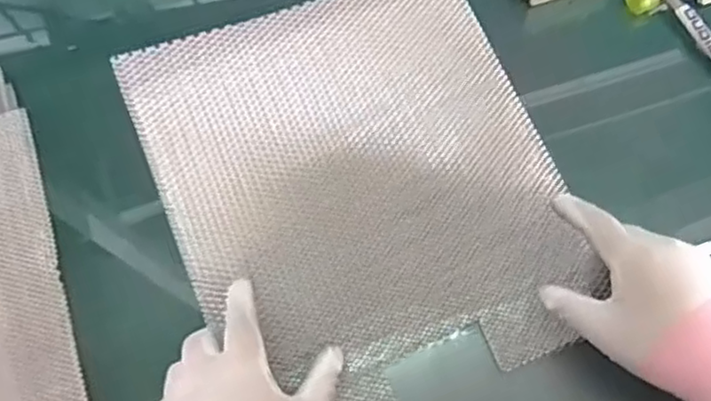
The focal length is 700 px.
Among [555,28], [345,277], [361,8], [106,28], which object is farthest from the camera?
[106,28]

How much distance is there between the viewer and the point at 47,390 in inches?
18.72

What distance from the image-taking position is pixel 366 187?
21.01 inches

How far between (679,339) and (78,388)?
1.259 ft

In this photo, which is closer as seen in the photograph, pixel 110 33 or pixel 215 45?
pixel 215 45

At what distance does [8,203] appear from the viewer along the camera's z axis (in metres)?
0.53

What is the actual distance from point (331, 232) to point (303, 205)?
0.094 feet

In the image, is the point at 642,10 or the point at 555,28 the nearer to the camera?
the point at 642,10

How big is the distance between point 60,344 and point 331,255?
0.605 feet

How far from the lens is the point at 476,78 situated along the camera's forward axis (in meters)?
0.54

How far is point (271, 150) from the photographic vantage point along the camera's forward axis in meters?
0.54

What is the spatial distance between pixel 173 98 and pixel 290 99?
0.09 m

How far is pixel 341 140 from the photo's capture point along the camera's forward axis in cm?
53.9

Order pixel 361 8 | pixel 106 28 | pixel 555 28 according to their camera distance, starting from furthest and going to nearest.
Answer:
1. pixel 106 28
2. pixel 555 28
3. pixel 361 8

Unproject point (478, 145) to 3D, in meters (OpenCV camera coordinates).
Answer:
(0.096, -0.043, 0.531)

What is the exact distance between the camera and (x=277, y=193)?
1.719 ft

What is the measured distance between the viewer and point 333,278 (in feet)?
1.68

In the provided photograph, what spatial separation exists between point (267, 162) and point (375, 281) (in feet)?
0.39

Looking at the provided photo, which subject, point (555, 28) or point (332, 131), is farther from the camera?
point (555, 28)

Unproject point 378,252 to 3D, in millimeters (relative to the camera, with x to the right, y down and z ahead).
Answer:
(18, 39, 522)

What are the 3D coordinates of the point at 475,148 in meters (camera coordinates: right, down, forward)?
(0.093, -0.041, 0.531)

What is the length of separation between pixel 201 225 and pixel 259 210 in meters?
0.04

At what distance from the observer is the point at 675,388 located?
41.2 cm
